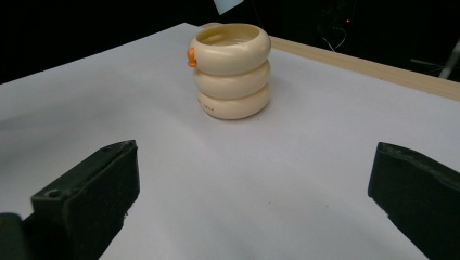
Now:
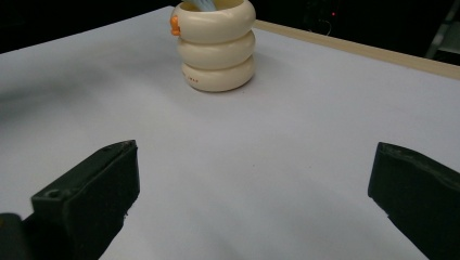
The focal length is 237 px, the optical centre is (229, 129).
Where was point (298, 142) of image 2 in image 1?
[315, 177]
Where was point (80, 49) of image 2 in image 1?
[100, 70]
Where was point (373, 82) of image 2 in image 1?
[392, 109]
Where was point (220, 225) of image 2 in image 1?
out of view
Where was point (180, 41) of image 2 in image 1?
[196, 72]
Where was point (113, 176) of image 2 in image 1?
on the gripper
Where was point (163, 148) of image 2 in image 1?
[180, 181]
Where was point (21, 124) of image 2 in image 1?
[46, 150]
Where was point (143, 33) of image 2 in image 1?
[160, 52]
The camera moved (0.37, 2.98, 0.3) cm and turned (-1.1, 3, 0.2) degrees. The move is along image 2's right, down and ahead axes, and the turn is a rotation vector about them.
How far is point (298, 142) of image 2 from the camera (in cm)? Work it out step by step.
Match in image 1: (315, 177)
Lens distortion: small
Without the rotation = (315, 177) rotated by (1.1, -3, -0.2) degrees = (301, 171)
Disparity in y = 171 − 142 = 29 px
Pixels from centre = 171 − 129 = 42 px
Depth = (focal length × move down − pixels from centre × move ahead) / disparity = (237 × 2.98 − 42 × 0.3) / 29 = (706.26 − 12.6) / 29 = 693.66 / 29 = 23.9 cm
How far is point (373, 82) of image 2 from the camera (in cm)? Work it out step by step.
Match in image 1: (392, 109)
Lens distortion: small
Without the rotation = (392, 109) rotated by (1.1, -3, -0.2) degrees = (375, 105)
Disparity in y = 105 − 82 = 23 px
Pixels from centre = 105 − 129 = -24 px
Depth = (focal length × move down − pixels from centre × move ahead) / disparity = (237 × 2.98 − (-24) × 0.3) / 23 = (706.26 − (-7.2)) / 23 = 713.46 / 23 = 31.0 cm
